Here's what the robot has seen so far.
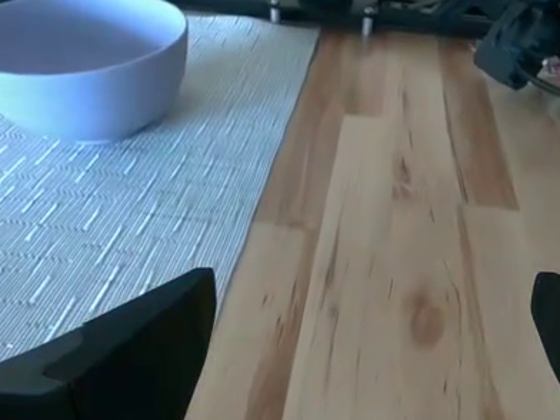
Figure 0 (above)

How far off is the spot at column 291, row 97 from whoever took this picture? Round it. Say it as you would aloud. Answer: Forty-two centimetres.
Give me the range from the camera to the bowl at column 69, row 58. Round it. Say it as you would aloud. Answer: Forty-one centimetres.
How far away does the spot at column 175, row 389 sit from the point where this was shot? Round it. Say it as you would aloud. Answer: Nine centimetres.
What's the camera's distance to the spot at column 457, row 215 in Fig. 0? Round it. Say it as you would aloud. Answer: Thirty centimetres.
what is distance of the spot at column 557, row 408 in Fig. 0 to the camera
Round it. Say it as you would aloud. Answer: Twenty centimetres.
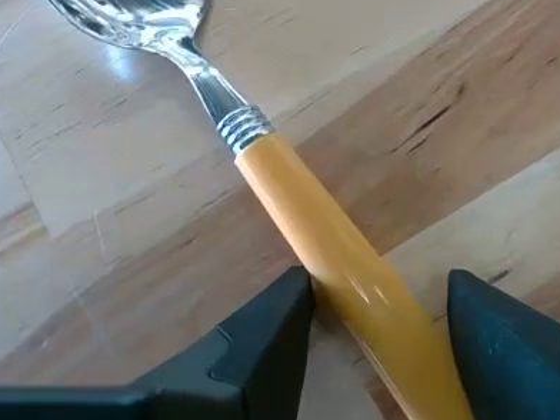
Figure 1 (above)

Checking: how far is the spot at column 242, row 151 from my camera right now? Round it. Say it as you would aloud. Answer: Eleven centimetres.
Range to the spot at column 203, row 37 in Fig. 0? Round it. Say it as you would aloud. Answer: Fifty-two centimetres.
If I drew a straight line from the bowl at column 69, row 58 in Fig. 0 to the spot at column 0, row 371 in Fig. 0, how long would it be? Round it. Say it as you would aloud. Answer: Thirty-nine centimetres.
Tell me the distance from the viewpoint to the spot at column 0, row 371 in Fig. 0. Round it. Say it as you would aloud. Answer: Seven centimetres.
